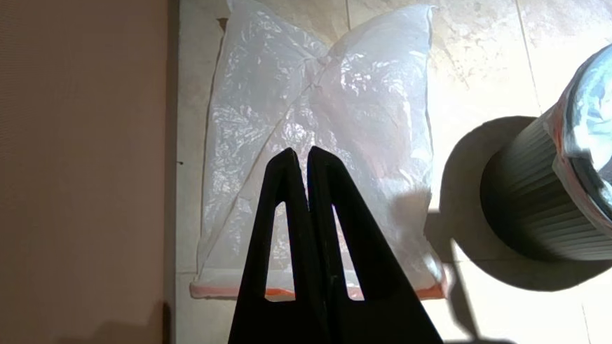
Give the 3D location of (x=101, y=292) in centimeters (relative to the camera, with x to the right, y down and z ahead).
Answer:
(-19.2, 11.3, 41.0)

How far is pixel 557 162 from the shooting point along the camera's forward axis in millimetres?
501

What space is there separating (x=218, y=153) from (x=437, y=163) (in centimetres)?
37.0

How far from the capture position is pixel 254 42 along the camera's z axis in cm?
74.2

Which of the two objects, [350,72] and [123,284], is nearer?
[123,284]

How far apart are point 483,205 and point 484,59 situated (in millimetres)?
282

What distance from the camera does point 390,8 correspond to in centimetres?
89.9

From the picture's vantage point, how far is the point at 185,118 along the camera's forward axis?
784 mm

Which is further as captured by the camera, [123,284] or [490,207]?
[490,207]

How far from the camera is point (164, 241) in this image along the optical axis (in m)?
0.65

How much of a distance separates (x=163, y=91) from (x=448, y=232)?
0.51 metres

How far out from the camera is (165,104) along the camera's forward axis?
0.71 m

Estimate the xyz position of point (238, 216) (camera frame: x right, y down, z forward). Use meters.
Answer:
(-0.099, 0.065, 0.663)

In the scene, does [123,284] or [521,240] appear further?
[521,240]

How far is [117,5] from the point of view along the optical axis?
0.51 meters

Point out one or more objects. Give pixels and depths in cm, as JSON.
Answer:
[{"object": "black bin", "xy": [529, 212], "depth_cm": 62.9}, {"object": "new bag", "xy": [318, 108], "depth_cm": 67.6}]

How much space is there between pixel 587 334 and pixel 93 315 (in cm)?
70.6

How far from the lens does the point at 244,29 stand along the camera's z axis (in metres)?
0.74
